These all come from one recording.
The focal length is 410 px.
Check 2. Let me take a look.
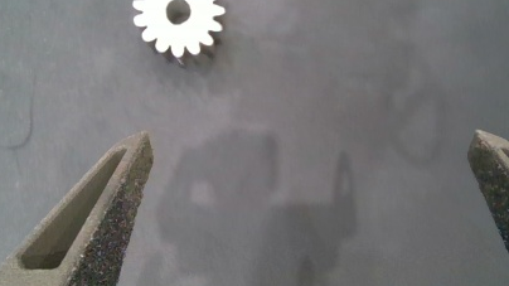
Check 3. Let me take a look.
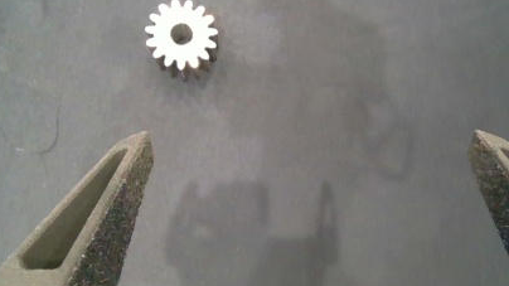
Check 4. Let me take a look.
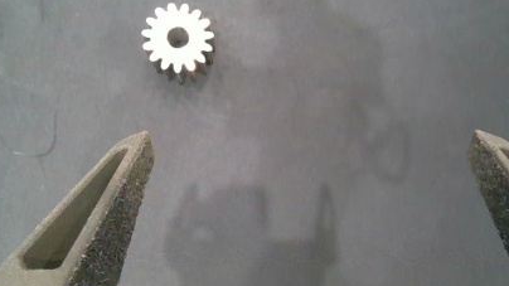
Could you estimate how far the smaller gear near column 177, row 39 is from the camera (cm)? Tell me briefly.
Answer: Somewhere near 31.5 cm.
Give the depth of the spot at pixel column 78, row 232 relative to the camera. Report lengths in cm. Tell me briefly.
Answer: 9.1 cm or so.
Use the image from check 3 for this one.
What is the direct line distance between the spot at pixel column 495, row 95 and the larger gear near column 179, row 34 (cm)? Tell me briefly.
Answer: It comes to 26.5 cm.
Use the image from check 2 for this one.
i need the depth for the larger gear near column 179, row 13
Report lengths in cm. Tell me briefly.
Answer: Its depth is about 25.5 cm.
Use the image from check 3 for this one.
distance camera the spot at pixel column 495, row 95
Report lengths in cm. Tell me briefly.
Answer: It's about 34.0 cm away.
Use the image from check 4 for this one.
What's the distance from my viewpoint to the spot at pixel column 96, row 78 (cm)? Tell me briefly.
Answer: About 32.1 cm from the camera.
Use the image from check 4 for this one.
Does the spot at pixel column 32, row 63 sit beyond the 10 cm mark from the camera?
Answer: Yes.
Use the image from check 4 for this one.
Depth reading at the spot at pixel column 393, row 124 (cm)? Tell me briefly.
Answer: It's 33.4 cm away.
